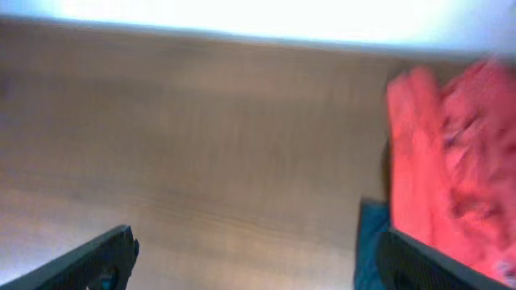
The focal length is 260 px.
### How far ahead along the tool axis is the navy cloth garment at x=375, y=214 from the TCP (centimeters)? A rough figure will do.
approx. 29 cm

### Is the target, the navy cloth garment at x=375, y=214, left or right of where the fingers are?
right

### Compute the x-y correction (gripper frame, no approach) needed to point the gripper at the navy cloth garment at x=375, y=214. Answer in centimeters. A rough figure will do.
right by 21 cm, then down by 23 cm

